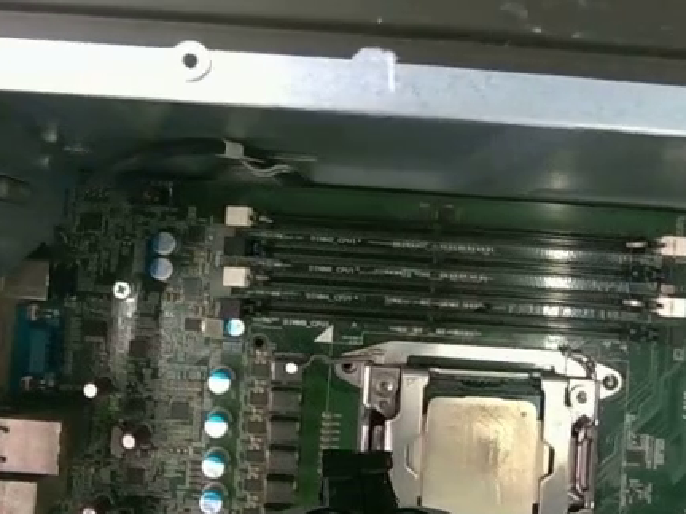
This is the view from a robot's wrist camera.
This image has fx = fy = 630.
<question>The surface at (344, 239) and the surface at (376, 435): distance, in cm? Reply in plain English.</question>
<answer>The surface at (344, 239) and the surface at (376, 435) are 6.9 cm apart.</answer>
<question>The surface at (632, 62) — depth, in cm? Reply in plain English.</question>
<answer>From the lens, the surface at (632, 62) is about 8.0 cm away.</answer>
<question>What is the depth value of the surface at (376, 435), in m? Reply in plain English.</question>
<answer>The distance from the camera to the surface at (376, 435) is 0.222 m.</answer>
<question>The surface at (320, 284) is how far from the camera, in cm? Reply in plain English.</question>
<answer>From the lens, the surface at (320, 284) is about 22.4 cm away.</answer>
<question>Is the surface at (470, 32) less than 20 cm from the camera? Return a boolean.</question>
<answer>True</answer>
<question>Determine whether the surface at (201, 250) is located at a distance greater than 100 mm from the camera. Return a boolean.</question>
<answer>True</answer>
